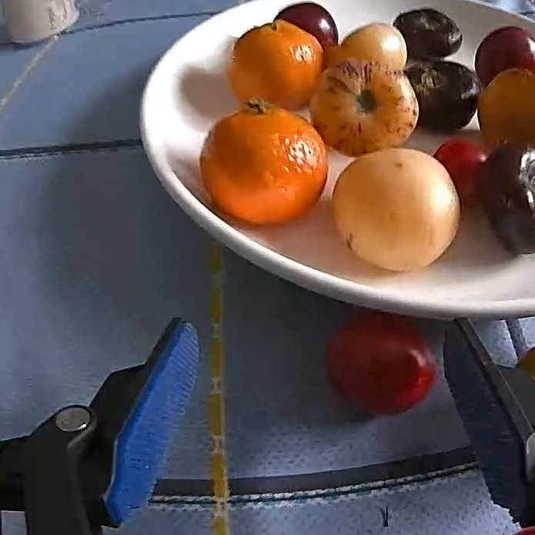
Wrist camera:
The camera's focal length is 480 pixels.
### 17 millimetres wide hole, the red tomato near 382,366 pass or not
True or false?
false

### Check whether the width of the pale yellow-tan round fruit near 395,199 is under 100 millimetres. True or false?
true

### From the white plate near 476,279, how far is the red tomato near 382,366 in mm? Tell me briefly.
That's roughly 55 millimetres.

